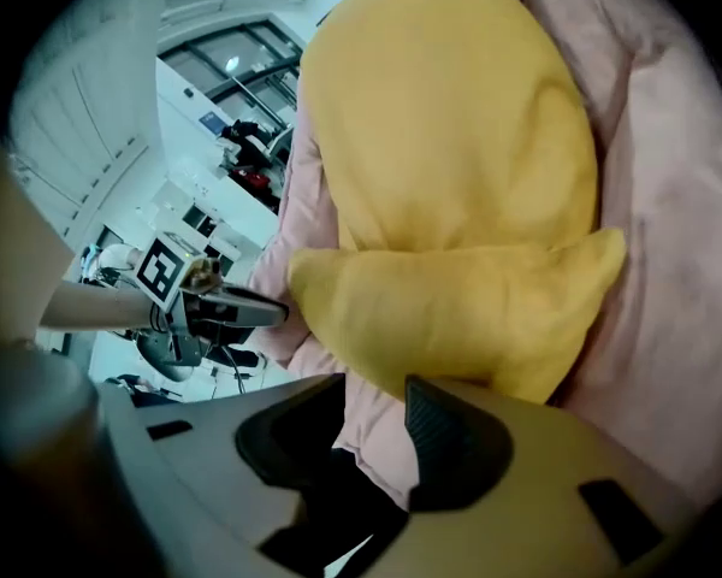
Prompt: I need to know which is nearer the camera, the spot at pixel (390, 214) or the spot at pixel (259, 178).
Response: The spot at pixel (390, 214) is closer.

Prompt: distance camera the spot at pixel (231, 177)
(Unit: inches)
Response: About 78.5 inches.

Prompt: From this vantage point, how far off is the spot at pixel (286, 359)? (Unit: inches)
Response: About 13.3 inches from the camera.

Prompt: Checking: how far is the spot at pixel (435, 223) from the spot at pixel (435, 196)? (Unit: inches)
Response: 1.0 inches or so.

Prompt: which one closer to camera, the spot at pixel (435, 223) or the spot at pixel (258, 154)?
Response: That's the spot at pixel (435, 223).

